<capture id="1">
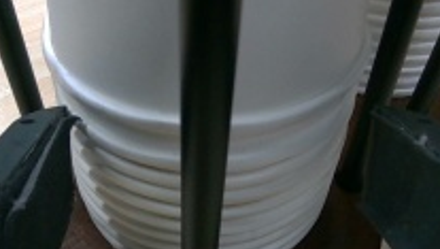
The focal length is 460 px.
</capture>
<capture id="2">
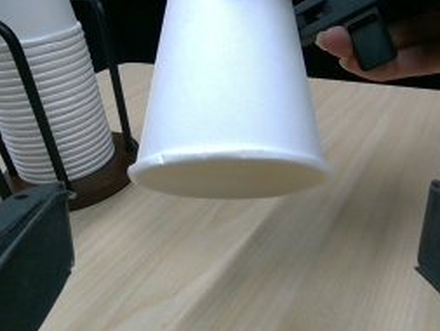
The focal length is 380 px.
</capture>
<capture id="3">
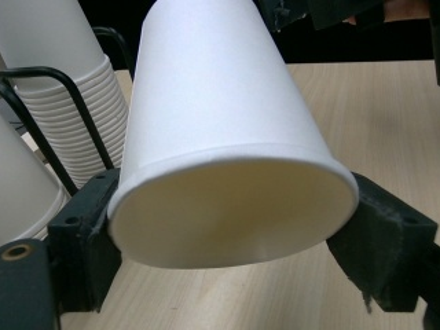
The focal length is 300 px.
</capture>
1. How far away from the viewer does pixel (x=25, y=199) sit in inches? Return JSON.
{"value_in": 7}
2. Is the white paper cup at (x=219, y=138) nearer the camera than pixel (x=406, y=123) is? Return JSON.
{"value": true}
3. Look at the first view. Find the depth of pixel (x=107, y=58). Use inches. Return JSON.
{"value_in": 3}
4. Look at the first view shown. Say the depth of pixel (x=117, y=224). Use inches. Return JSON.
{"value_in": 4}
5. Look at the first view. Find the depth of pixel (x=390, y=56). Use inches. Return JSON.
{"value_in": 4}
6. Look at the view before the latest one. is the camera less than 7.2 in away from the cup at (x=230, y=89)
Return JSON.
{"value": true}
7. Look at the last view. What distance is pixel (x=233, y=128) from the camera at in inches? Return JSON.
{"value_in": 2}
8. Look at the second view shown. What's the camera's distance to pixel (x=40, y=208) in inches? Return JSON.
{"value_in": 3}
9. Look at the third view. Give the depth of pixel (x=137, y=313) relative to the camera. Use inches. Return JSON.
{"value_in": 7}
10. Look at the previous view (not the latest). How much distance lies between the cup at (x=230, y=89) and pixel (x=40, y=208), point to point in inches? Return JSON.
{"value_in": 3}
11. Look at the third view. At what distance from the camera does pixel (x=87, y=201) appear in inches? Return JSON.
{"value_in": 3}
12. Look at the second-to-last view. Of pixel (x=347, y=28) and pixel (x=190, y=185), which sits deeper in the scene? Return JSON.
{"value": "pixel (x=347, y=28)"}
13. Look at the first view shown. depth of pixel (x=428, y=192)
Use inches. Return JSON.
{"value_in": 3}
